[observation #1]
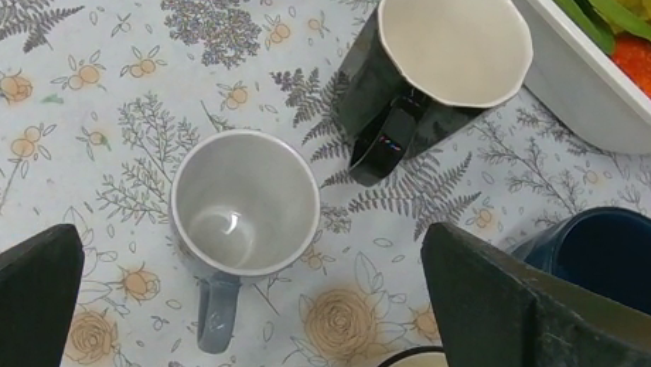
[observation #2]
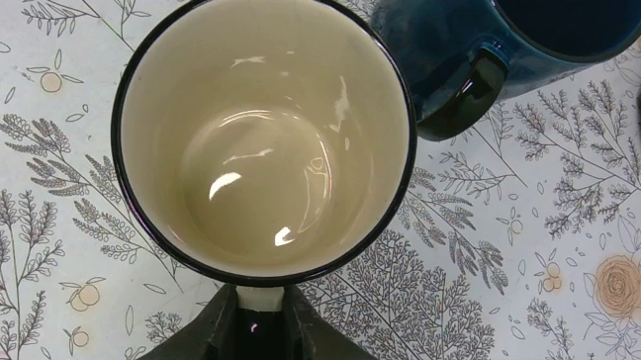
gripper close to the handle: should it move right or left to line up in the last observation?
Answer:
Right.
